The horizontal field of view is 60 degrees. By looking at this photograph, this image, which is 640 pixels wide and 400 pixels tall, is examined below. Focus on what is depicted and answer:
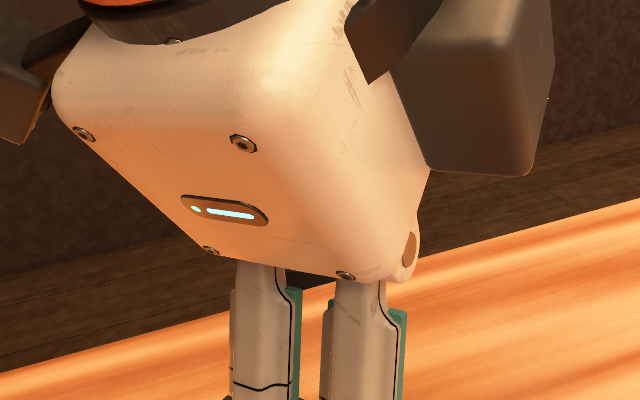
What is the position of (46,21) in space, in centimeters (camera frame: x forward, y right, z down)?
(188.2, -92.4, -60.3)

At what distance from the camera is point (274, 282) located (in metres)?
0.137

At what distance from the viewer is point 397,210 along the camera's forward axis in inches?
4.18

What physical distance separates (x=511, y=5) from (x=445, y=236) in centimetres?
200.4

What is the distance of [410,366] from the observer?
0.286 metres

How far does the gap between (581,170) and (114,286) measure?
6.399 ft

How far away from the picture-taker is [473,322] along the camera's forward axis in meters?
0.311

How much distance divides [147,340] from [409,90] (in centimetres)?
28.2

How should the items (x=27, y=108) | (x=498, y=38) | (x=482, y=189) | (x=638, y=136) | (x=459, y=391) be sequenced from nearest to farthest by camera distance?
(x=498, y=38)
(x=27, y=108)
(x=459, y=391)
(x=482, y=189)
(x=638, y=136)

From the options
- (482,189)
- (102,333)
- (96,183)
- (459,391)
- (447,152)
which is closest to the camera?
(447,152)

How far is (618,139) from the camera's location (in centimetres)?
263.5

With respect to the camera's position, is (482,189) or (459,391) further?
(482,189)

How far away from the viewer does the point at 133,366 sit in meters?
0.313

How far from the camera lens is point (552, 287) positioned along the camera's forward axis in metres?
0.330

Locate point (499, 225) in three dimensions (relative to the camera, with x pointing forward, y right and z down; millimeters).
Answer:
(2060, 664, 94)

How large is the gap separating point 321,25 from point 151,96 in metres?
0.027

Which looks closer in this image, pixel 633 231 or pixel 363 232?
pixel 363 232

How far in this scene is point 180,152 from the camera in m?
0.089

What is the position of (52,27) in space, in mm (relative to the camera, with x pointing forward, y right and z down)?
(1894, -910, -587)

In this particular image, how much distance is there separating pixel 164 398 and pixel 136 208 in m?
2.044

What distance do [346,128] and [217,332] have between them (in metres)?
0.269

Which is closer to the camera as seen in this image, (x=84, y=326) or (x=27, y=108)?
(x=27, y=108)

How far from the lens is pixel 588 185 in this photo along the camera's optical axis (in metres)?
2.257
